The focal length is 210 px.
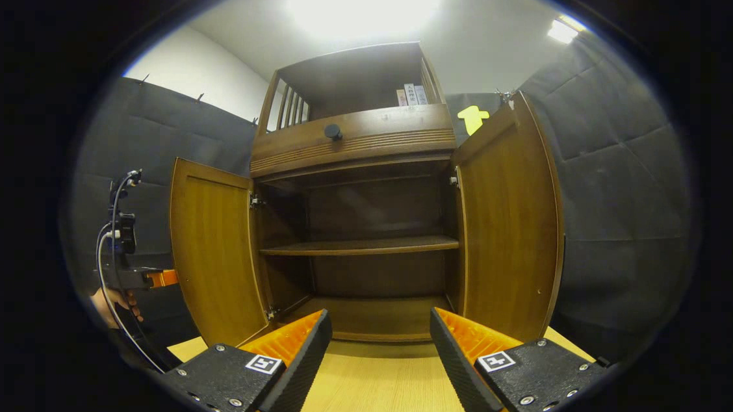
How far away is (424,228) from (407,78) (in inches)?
25.20

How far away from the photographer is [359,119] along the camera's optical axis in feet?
1.377

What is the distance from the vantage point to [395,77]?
2.105ft

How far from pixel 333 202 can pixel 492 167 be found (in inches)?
22.78

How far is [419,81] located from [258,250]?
2.739 feet

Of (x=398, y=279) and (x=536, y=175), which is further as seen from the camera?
(x=398, y=279)

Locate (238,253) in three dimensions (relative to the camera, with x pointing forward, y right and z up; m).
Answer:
(0.393, -0.287, -0.115)

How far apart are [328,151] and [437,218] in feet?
1.409

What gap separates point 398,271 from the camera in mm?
693

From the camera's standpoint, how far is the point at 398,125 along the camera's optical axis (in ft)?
1.320

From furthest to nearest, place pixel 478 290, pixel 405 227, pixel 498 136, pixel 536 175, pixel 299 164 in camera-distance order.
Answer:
pixel 405 227, pixel 299 164, pixel 478 290, pixel 498 136, pixel 536 175

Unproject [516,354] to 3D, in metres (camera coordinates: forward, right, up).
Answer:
(0.050, 0.064, -0.073)

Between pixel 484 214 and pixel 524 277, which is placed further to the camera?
pixel 484 214

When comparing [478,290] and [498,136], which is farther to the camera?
[478,290]

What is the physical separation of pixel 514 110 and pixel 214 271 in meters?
0.539

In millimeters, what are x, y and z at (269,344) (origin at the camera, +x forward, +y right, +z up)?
(86, -59, -89)

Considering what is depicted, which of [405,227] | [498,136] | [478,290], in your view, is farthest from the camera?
[405,227]

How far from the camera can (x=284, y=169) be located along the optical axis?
1.457 feet

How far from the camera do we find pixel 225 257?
349 mm

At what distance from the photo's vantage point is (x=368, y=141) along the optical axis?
408mm

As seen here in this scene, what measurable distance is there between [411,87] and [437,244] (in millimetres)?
638

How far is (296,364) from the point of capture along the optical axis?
2.72 inches

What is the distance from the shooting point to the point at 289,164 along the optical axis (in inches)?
17.41
